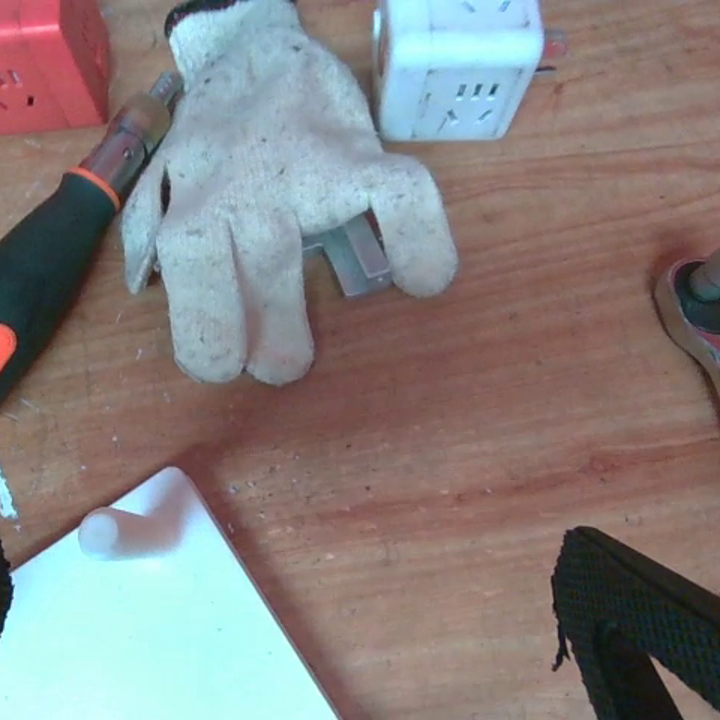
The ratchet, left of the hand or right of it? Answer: right
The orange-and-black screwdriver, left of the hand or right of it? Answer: left
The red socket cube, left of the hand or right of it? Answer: left
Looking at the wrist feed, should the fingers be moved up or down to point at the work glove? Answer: up
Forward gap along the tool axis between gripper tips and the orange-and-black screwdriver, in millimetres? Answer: 132
